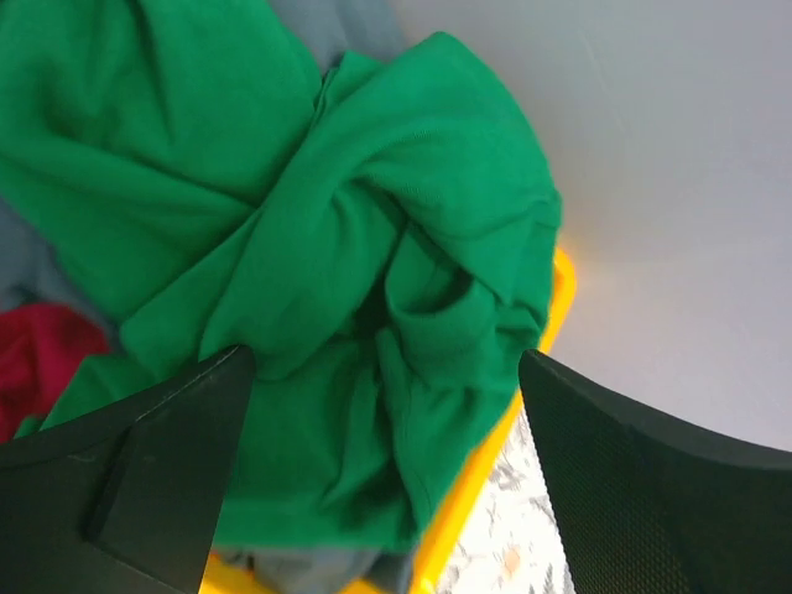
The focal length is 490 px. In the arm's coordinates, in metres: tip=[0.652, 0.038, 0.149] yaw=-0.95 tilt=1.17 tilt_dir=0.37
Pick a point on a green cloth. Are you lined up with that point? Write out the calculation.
Green cloth: pixel (353, 223)
Spot straight below the gripper: (352, 365)
Offset right in the image ≈ -0.013 m
Offset up in the image ≈ 0.040 m
Image right, in the arm's axes = (cos(yaw), sin(yaw)) = (cos(-0.95), sin(-0.95)) = (0.582, -0.813)
Image up, in the arm's axes = (-sin(yaw), cos(yaw)) = (0.813, 0.582)
Move = offset right × image right + offset up × image up = -0.013 × (0.582, -0.813) + 0.040 × (0.813, 0.582) = (0.025, 0.034) m
Goal = tip + move = (0.652, 0.038) + (0.025, 0.034) = (0.677, 0.072) m
Length of the move = √(0.025² + 0.034²) = 0.042 m
Lined up (within 0.02 m)? 0.042 ≥ 0.02, so no
